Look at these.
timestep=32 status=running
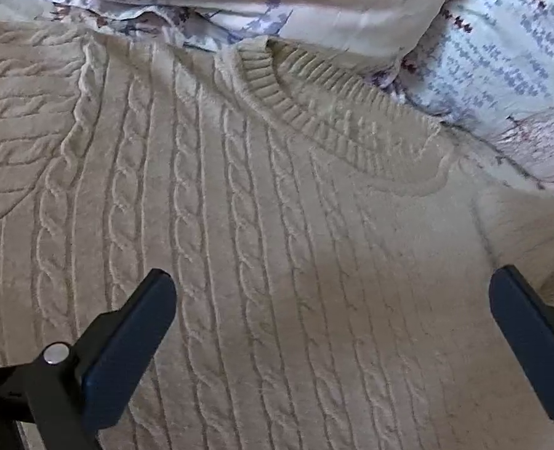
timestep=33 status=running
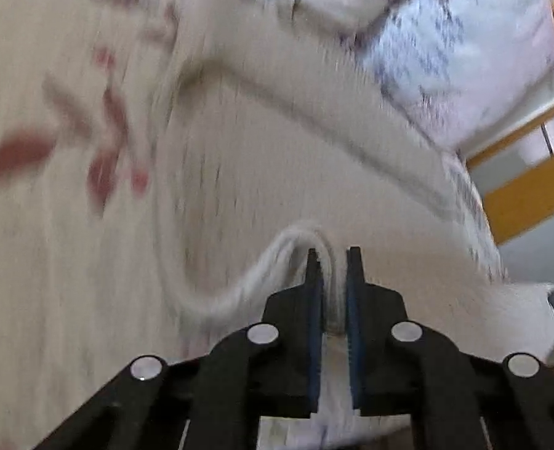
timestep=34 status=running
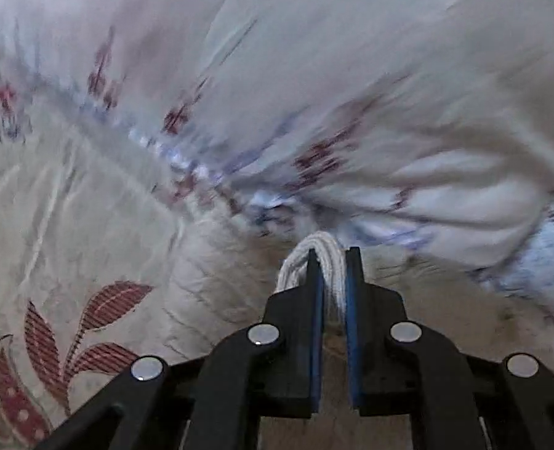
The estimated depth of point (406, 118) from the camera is 149 mm.
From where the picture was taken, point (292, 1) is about 111 mm away.
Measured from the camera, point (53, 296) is 130 mm away.
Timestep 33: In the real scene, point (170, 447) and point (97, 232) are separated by 95 mm, point to point.
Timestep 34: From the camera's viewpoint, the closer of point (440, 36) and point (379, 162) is point (440, 36).
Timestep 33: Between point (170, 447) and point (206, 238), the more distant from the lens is point (206, 238).
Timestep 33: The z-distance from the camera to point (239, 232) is 193 mm.
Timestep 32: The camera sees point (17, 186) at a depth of 130 mm.
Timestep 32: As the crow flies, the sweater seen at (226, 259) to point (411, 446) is 134 mm.
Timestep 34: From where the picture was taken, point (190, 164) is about 201 mm away.
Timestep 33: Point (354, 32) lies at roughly 457 mm from the camera.
